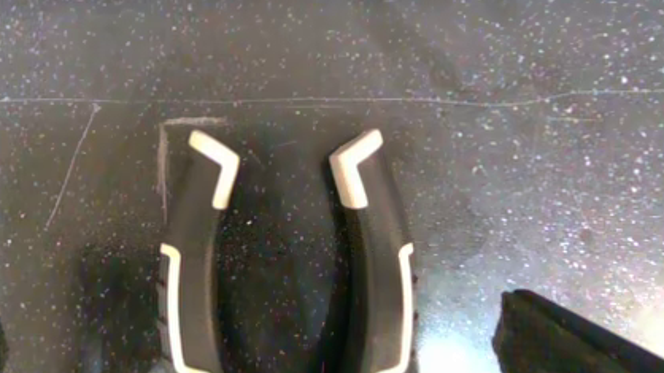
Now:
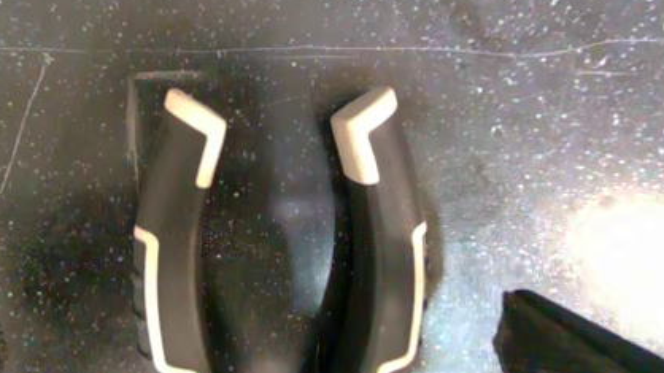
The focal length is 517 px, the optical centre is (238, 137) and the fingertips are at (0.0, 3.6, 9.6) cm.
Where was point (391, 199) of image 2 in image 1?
[379, 221]
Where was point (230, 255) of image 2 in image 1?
[244, 277]
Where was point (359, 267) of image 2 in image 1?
[356, 287]
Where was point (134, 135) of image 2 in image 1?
[163, 171]
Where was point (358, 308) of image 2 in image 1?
[356, 326]
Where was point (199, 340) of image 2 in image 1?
[213, 345]
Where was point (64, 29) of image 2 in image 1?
[110, 84]
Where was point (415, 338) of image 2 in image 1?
[406, 349]
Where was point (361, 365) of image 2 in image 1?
out of view
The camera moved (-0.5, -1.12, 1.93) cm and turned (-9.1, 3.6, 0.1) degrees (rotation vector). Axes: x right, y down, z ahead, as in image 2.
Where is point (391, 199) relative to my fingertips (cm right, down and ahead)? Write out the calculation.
Same point in image 1: (379, 221)
Lens distortion: small
Without the rotation = (379, 221) rotated by (9.1, -3.6, -0.1) degrees = (343, 137)
Disparity in y = 137 - 199 = -62 px
Pixels from centre = 137 - 137 = 0 px
Depth = (focal length × move down - pixels from centre × move ahead) / disparity = (517 × (-1.12) - 0 × 1.93) / (-62) = (-579.04 - 0) / (-62) = -579.04 / (-62) = 9.3 cm
Right of the camera = (x - centre x) × depth / focal length = (391 - 238) × 9.3 / 517 = 2.8 cm
Down from the camera = (y - centre y) × depth / focal length = (199 - 137) × 9.3 / 517 = 1.1 cm
From the fingertips = (right, down, depth) - fingertips = (2.8, 1.1, 9.3) - (0.0, 3.6, 9.6) = (2.8, -2.5, -0.3) cm
Is that point where the fingertips would close? no
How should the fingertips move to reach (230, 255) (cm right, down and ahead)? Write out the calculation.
Same point in image 1: (244, 277)
Lens distortion: small
Without the rotation = (244, 277) rotated by (9.1, -3.6, -0.1) degrees = (212, 192)
Disparity in y = 192 - 255 = -63 px
Pixels from centre = 192 - 137 = 55 px
Depth = (focal length × move down - pixels from centre × move ahead) / disparity = (517 × (-1.12) - 55 × 1.93) / (-63) = (-579.04 - 106.15) / (-63) = -685.19 / (-63) = 10.9 cm
Right of the camera = (x - centre x) × depth / focal length = (230 - 238) × 10.9 / 517 = -0.2 cm
Down from the camera = (y - centre y) × depth / focal length = (255 - 137) × 10.9 / 517 = 2.5 cm
From the fingertips = (right, down, depth) - fingertips = (-0.2, 2.5, 10.9) - (0.0, 3.6, 9.6) = (-0.2, -1.1, 1.3) cm
Is that point where the fingertips would close? no
